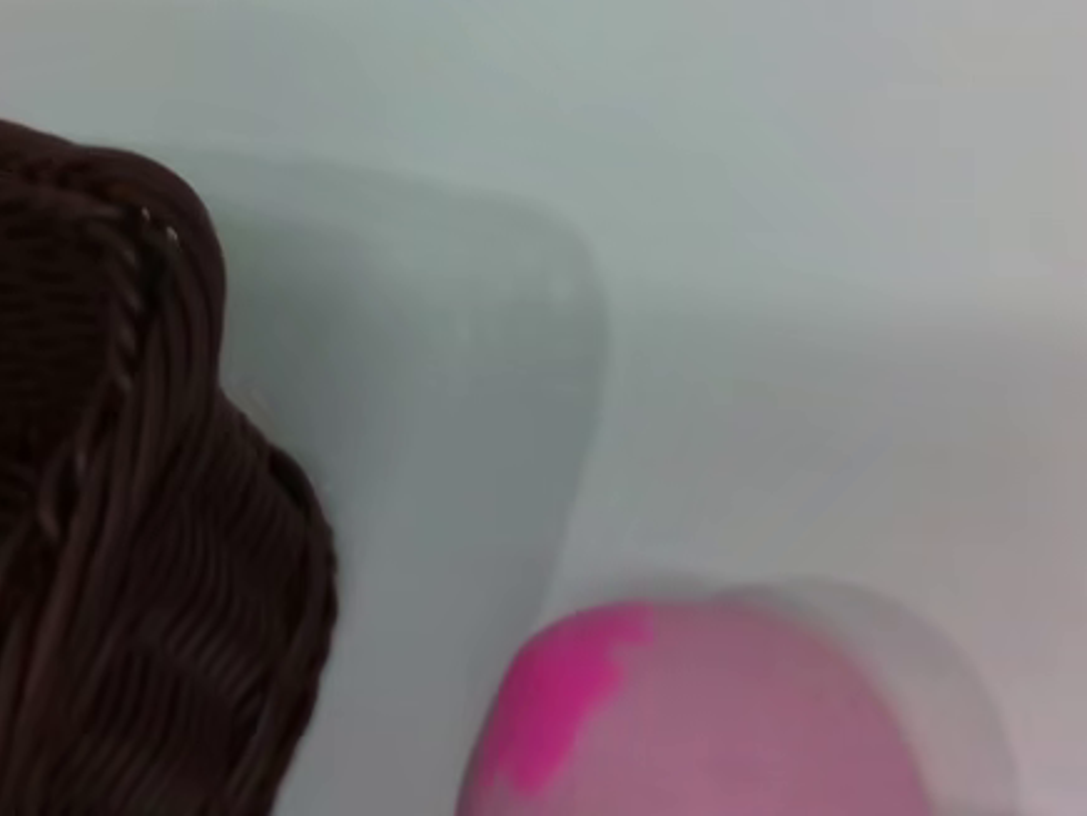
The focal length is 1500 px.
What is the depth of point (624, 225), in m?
0.301
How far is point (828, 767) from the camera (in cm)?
20.8
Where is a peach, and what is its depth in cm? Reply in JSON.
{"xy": [741, 717], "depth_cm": 21.1}
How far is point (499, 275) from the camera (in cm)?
31.1
